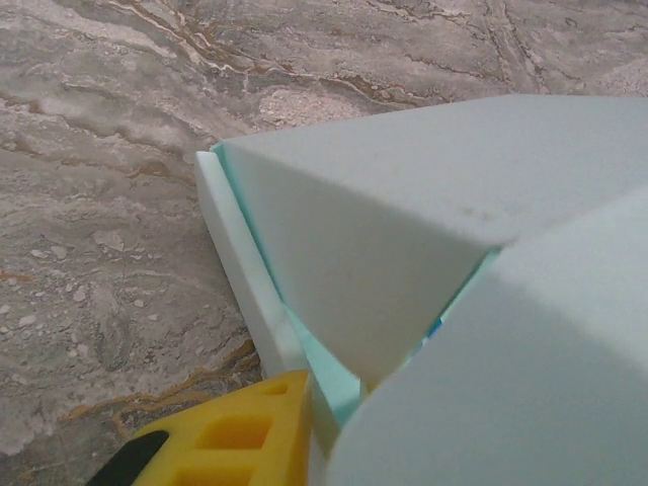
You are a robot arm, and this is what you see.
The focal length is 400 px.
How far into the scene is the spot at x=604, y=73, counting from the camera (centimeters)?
Estimated at 31.6 centimeters.
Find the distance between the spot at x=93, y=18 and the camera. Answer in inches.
Somewhere near 7.1 inches.
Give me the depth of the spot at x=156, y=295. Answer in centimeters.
Close to 13.7 centimeters.
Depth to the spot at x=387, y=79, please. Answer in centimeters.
I'd say 22.7 centimeters.
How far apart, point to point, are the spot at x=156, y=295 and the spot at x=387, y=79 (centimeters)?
Best guess: 17.1 centimeters.
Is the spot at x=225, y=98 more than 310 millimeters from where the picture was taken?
Nope
